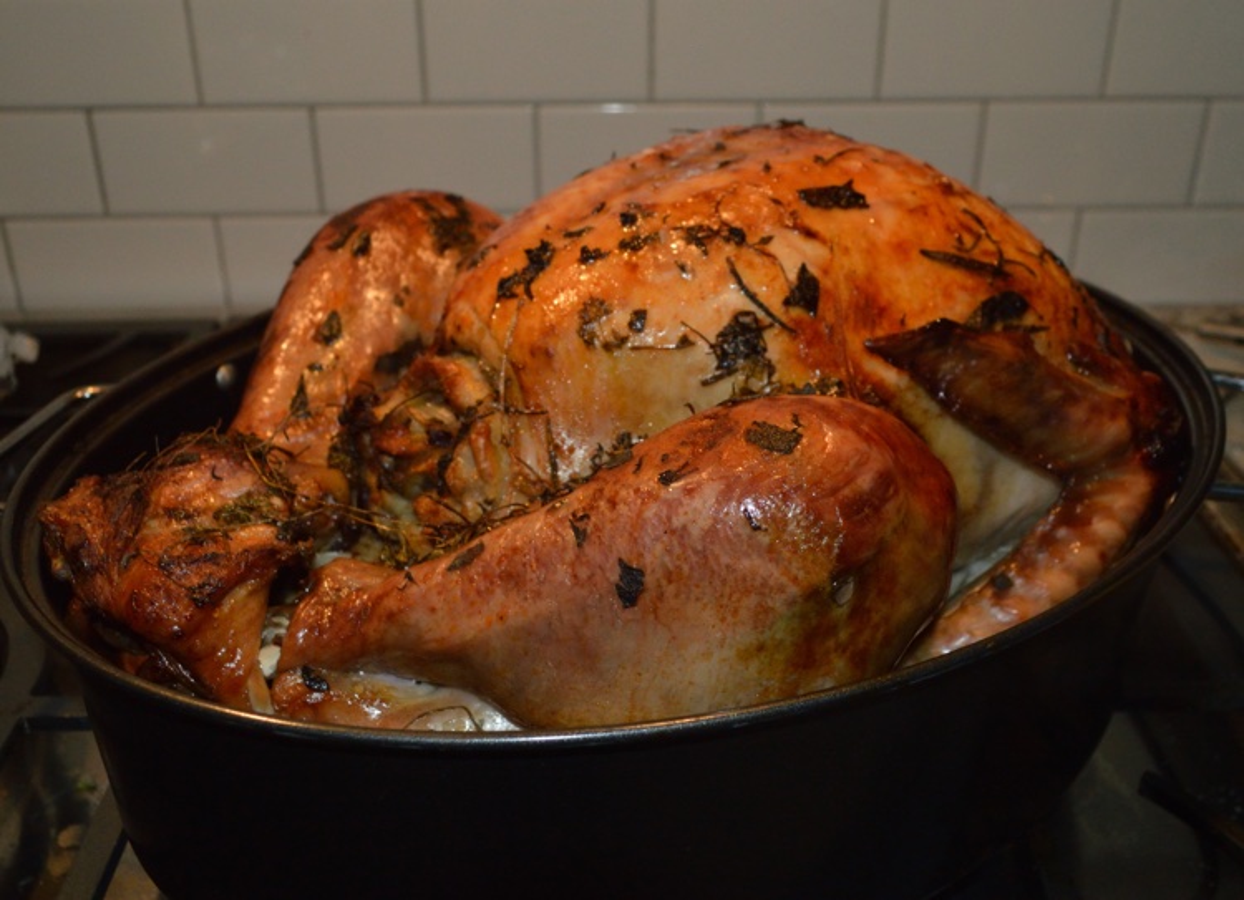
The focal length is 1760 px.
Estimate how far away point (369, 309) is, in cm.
65.1
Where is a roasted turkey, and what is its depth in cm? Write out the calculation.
Location: (632, 380)
Edges: (52, 504), (1155, 380)
Apparent size = √((1155 - 52)² + (504 - 380)²) = 1110 px
Real size ≈ 36.0 cm
Depth = focal length × real size / apparent size = 1760 × 36.0 / 1110 = 57.1 cm
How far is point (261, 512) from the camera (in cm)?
55.4
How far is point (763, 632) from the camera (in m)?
0.505
